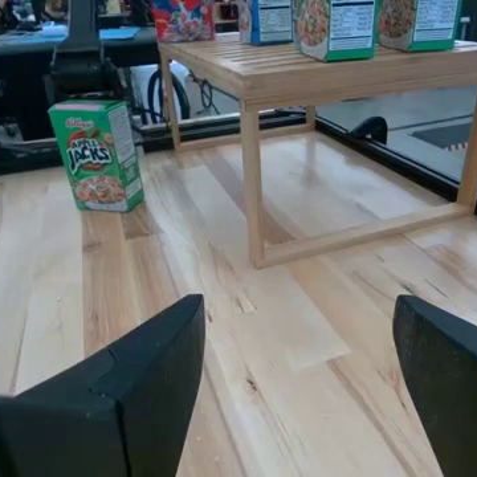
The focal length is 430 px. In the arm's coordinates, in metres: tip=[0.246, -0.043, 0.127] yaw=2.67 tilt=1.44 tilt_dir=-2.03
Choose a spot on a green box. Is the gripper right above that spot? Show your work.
Green box: pixel (334, 21)
Where the gripper would land: below the picture
Error right in the picture: about 0.046 m
Error up in the picture: about 0.277 m
Picture right, in the arm's axes = (cos(yaw), sin(yaw)) = (cos(2.67), sin(2.67)) = (-0.891, 0.454)
Picture up, in the arm's axes = (-sin(yaw), cos(yaw)) = (-0.454, -0.891)
Move = error right * picture right + error up * picture up = 0.046 * (-0.891, 0.454) + 0.277 * (-0.454, -0.891) = (-0.167, -0.226) m
New position = tip + move = (0.246, -0.043) + (-0.167, -0.226) = (0.079, -0.269) m
Distance to move = sqrt((-0.167)^2 + (-0.226)^2) = 0.281 m
Lined up (within 0.02 m)? 0.281 >= 0.02, so no
